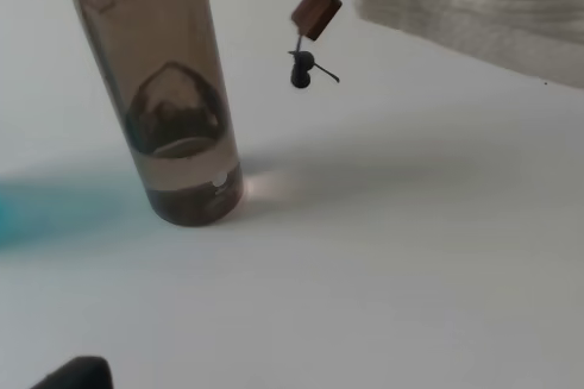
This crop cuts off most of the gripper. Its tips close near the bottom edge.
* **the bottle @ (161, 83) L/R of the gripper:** left
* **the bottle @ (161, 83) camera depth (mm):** 396
